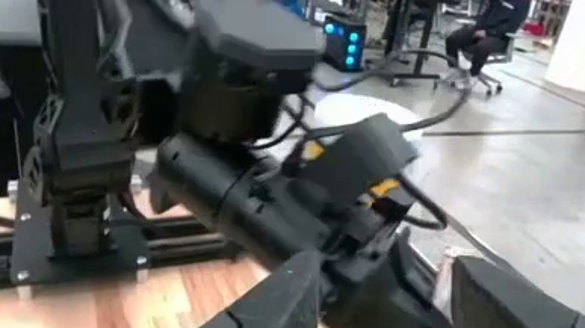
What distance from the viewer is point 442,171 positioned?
3216 mm

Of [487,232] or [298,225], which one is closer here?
[298,225]

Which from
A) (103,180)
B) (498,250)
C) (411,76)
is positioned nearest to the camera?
(103,180)

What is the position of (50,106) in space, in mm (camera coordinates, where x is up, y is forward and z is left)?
(49, 449, 207)

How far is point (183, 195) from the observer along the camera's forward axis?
0.943 feet

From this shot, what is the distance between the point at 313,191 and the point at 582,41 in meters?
6.468

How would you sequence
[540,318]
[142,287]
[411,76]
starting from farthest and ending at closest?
[411,76], [142,287], [540,318]

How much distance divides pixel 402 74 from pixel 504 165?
2001 millimetres

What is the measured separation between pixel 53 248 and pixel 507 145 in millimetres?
3939

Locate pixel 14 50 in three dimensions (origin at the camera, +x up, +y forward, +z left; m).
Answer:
(0.169, 0.788, 0.415)

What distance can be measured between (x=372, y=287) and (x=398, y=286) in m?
0.021

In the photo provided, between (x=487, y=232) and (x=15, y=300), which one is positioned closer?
(x=15, y=300)

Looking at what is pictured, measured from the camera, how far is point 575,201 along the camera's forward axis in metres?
3.078

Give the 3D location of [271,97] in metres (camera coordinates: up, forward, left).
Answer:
(0.033, 0.252, 0.010)

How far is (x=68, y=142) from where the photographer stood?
0.442 metres

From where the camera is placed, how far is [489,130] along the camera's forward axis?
4.172 metres

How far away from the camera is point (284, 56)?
0.783 feet

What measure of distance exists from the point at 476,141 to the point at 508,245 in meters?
1.593

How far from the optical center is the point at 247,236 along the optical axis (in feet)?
0.898

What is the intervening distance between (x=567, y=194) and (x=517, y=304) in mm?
3594

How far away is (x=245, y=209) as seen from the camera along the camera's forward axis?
271mm

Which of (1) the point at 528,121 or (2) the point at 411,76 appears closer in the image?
(1) the point at 528,121

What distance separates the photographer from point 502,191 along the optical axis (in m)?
3.069
